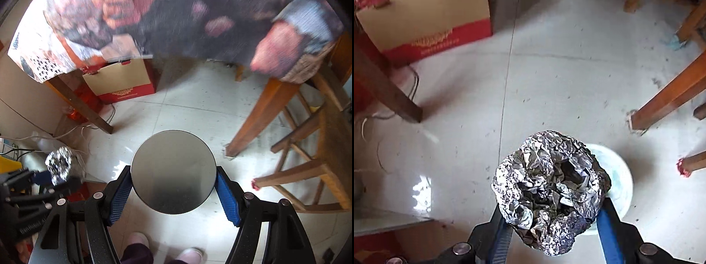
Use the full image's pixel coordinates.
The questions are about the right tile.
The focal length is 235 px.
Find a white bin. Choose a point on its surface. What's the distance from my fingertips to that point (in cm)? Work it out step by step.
Where the fingertips would meet: at (555, 206), depth ≈ 13.1 cm
White bin: at (619, 180), depth ≈ 50.9 cm
Ahead = object depth - fingertip depth = 50.9 - 13.1 = 37.8 cm
Right of the fingertips ≈ 14.1 cm
Down from the fingertips ≈ 4.4 cm
Distance = √(ahead² + right² + down²) = √(37.8² + 14.1² + 4.4²) = 40.6 cm
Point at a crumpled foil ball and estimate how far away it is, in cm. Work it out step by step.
Position in the image: (552, 192)
Edge pixels: (516, 150), (586, 229)
Apparent size = √((586 - 516)² + (229 - 150)²) = 106 px
Actual size ≈ 4.9 cm
Depth = focal length · actual size / apparent size = 235 · 4.9 / 106 = 10.9 cm
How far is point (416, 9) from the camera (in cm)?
46.0
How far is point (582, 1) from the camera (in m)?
0.80
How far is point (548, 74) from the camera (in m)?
0.70
